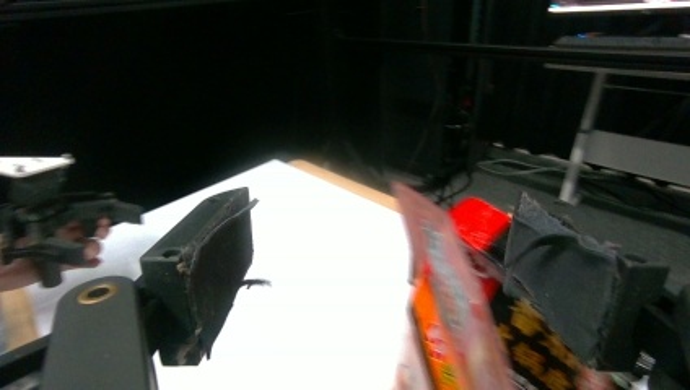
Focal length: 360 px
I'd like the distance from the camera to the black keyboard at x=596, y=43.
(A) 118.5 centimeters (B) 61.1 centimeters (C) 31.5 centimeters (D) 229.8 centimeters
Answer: A
